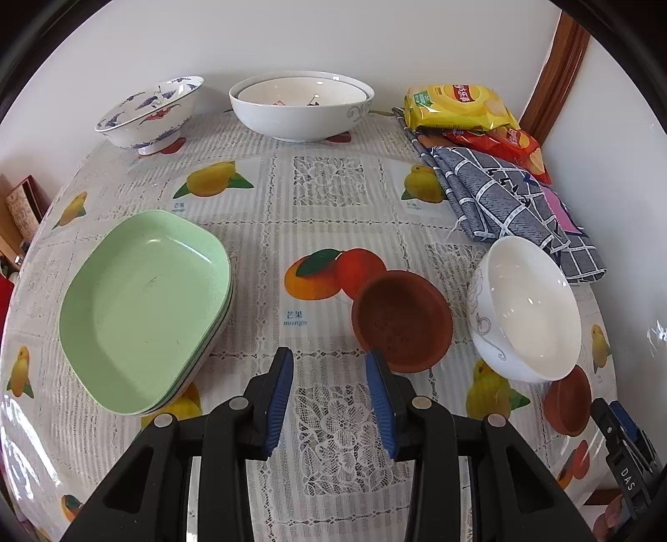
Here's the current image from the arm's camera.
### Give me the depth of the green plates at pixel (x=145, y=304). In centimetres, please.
16.1cm

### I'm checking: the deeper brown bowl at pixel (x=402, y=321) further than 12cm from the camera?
yes

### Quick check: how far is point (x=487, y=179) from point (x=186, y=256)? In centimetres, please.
29.3cm

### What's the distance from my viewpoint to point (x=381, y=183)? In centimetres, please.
26.4cm

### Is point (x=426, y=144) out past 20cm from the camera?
yes

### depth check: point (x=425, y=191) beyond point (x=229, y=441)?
yes

